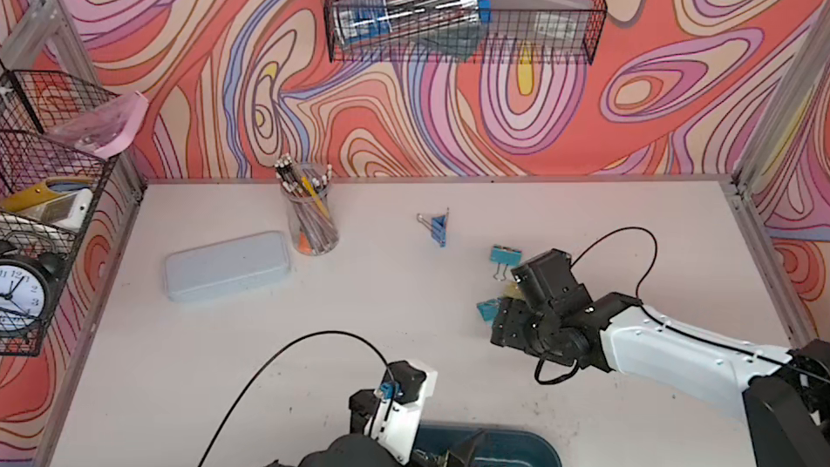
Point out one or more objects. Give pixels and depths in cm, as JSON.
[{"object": "clear tube with blue cap", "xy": [459, 0], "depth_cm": 79.6}, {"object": "pink item in basket", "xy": [105, 129], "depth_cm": 78.5}, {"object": "glass pencil cup", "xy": [313, 213], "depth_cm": 105.4}, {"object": "black alarm clock", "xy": [8, 294], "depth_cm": 69.0}, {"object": "yellow white box in basket", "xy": [64, 200], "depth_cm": 75.9}, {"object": "translucent plastic case", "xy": [227, 266], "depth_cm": 108.6}]
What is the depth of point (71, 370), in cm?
102.4
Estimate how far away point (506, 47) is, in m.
1.067
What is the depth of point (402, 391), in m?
0.572
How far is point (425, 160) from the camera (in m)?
1.235
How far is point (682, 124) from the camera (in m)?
1.179
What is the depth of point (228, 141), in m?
1.196
